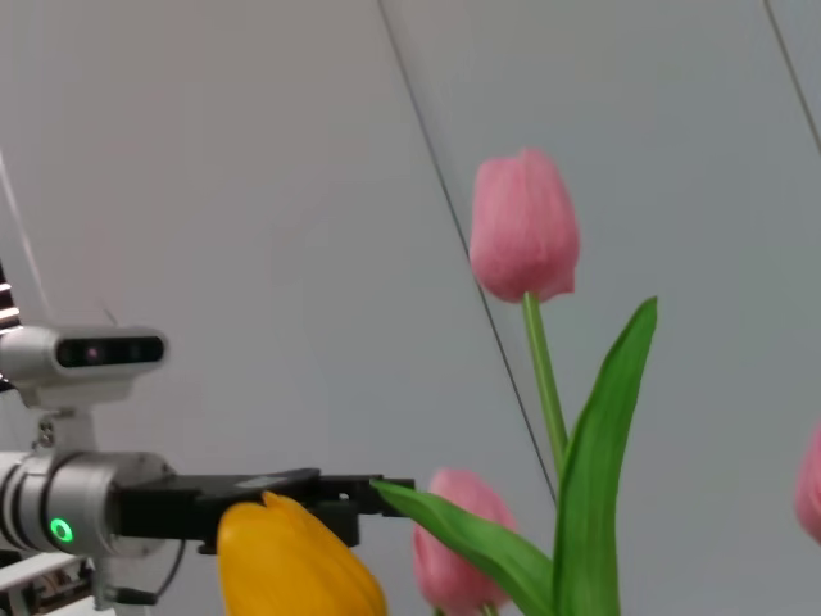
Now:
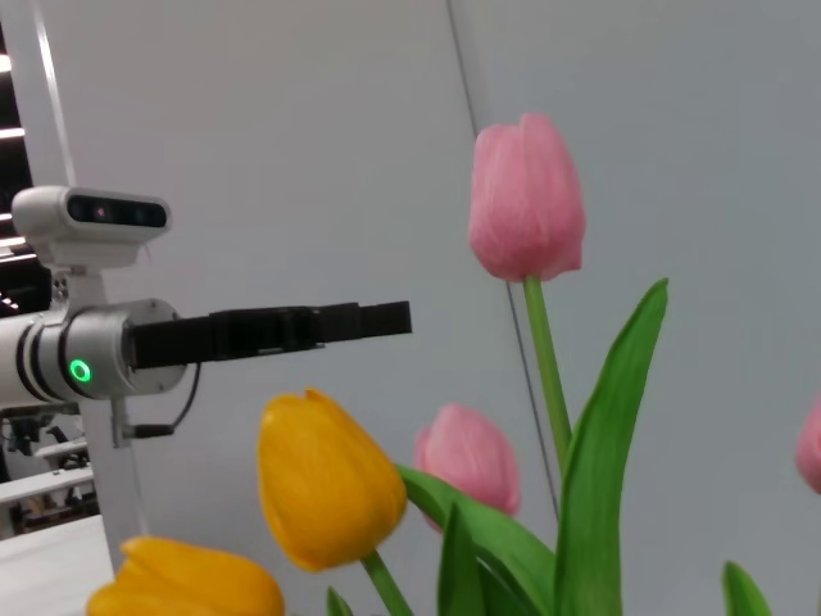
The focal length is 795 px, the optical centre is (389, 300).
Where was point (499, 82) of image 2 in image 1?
[458, 115]
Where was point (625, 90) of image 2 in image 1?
[583, 111]
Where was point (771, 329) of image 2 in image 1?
[760, 335]
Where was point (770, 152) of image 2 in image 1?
[735, 158]
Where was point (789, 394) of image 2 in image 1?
[788, 400]
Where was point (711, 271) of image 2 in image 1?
[692, 283]
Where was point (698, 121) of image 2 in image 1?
[659, 134]
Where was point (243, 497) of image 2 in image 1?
hidden
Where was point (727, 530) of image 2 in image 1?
[744, 545]
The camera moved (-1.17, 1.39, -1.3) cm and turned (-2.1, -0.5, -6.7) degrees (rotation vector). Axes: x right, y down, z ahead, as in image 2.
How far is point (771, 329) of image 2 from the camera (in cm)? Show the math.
Same point in image 1: (760, 335)
Lens distortion: small
Corrected for the turn = (760, 335) rotated by (2.1, 0.5, 6.7) degrees = (763, 350)
Parallax in y = 350 - 329 = 21 px
Pixels from centre = 350 - 300 = 50 px
Depth = (focal length × move down - pixels from centre × move ahead) / parallax = (795 × 1.39 - 50 × (-1.3)) / 21 = (1105.05 - (-65)) / 21 = 1170.05 / 21 = 55.7 cm
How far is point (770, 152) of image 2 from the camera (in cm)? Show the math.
Same point in image 1: (735, 158)
Lens distortion: small
Corrected for the turn = (735, 158) rotated by (2.1, 0.5, 6.7) degrees = (762, 169)
Parallax in y = 169 - 152 = 17 px
Pixels from centre = 169 - 300 = -131 px
Depth = (focal length × move down - pixels from centre × move ahead) / parallax = (795 × 1.39 - (-131) × (-1.3)) / 17 = (1105.05 - 170.3) / 17 = 934.75 / 17 = 55.0 cm
